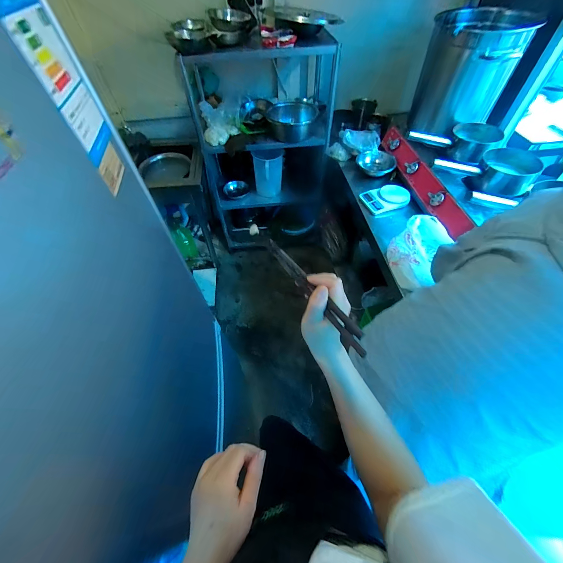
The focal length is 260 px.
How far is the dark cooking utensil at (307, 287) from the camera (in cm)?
34.9
